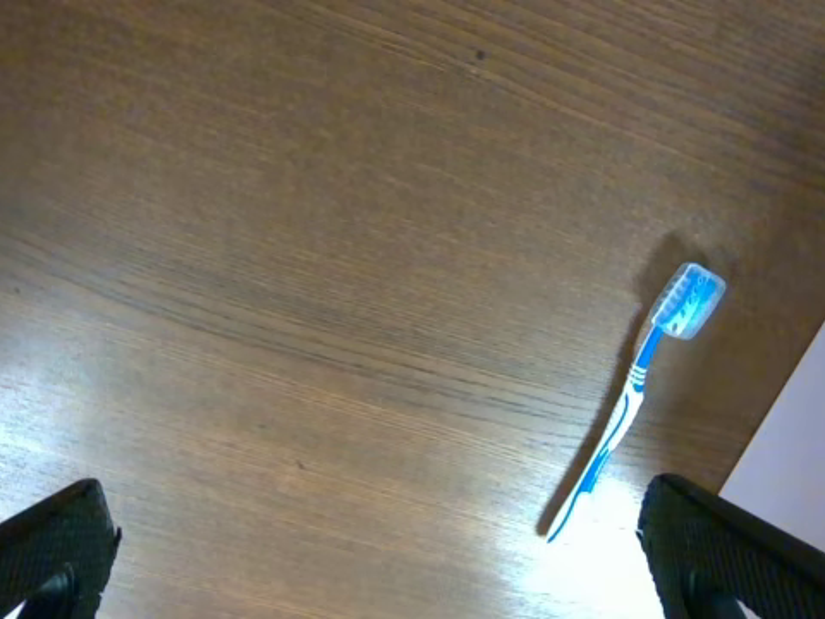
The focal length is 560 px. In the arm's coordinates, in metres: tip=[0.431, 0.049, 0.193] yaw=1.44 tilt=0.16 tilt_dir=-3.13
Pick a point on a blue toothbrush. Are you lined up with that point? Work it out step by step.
Blue toothbrush: at (693, 293)
Spot straight below the gripper: (390, 260)
Gap right in the picture: about 0.151 m
Gap up in the picture: about -0.010 m
Picture right, in the arm's axes = (cos(yaw), sin(yaw)) = (cos(1.44), sin(1.44)) = (0.130, 0.991)
Picture up, in the arm's axes = (-sin(yaw), cos(yaw)) = (-0.991, 0.130)
Move = gap right * picture right + gap up * picture up = 0.151 * (0.130, 0.991) + (-0.010) * (-0.991, 0.130) = (0.030, 0.148) m
Target = tip + move = (0.431, 0.049) + (0.030, 0.148) = (0.461, 0.197) m
Length of the move = sqrt(0.030^2 + 0.148^2) = 0.151 m
Lined up (within 0.02 m)? 0.151 >= 0.02, so no
